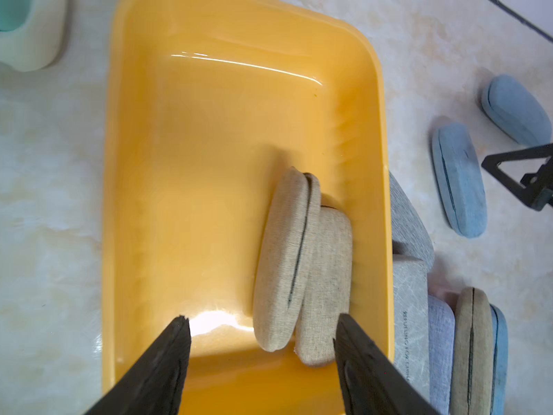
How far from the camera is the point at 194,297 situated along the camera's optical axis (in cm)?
22.9

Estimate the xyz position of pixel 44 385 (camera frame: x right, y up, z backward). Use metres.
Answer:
(-0.198, -0.141, -0.185)

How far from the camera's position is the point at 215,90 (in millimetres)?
241

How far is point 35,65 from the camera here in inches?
6.81

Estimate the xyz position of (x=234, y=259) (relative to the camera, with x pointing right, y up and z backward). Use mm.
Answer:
(-45, -52, -245)

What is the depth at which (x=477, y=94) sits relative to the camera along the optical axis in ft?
1.374

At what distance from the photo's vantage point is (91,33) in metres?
0.200

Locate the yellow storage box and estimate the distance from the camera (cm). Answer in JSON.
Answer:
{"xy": [212, 144], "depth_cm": 23.9}

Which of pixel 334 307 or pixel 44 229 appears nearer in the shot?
pixel 44 229

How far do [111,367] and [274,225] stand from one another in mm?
156

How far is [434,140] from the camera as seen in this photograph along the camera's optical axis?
1.173ft

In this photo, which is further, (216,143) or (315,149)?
(315,149)

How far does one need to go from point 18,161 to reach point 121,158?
10.7 centimetres

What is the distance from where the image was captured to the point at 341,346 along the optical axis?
3.68 inches

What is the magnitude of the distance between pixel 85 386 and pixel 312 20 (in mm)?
378

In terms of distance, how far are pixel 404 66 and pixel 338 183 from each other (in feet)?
0.700

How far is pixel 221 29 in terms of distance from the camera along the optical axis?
0.218 metres

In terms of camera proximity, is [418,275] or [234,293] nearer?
[234,293]
